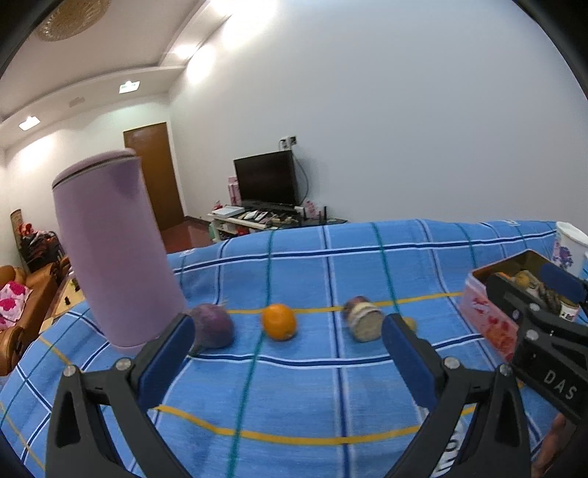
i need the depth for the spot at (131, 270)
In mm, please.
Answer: 200 millimetres
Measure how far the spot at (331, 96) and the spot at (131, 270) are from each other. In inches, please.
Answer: 62.7 inches
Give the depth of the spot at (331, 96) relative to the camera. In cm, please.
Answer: 126.5 centimetres
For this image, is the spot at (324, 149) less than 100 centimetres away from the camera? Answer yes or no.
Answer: No
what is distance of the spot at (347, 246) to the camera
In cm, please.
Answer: 30.5 centimetres
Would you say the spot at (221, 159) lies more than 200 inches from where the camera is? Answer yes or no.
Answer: No
